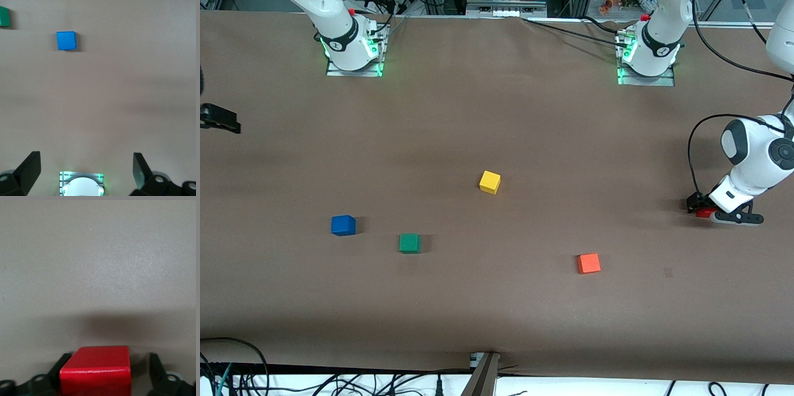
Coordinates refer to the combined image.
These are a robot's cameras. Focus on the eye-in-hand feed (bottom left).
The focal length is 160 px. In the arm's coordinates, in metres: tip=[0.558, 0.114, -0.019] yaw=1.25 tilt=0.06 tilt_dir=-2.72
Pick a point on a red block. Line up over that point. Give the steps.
Red block: pixel (97, 369)
Going straight down, the gripper lands at: (110, 359)
Error right in the picture ≈ -0.003 m
Error up in the picture ≈ 0.018 m, ignoring height (the point only appears below the landing spot because of the viewpoint)
Picture right, in the arm's axes = (cos(yaw), sin(yaw)) = (cos(1.25), sin(1.25)) = (0.315, 0.949)
Picture up, in the arm's axes = (-sin(yaw), cos(yaw)) = (-0.949, 0.315)
Move = error right × picture right + error up × picture up = -0.003 × (0.315, 0.949) + 0.018 × (-0.949, 0.315) = (-0.018, 0.003) m
Goal = tip + move = (0.558, 0.114) + (-0.018, 0.003) = (0.540, 0.117) m
Distance to move = √((-0.018)² + 0.003²) = 0.018 m
Already lined up (within 0.02 m)? 0.018 < 0.02, so yes
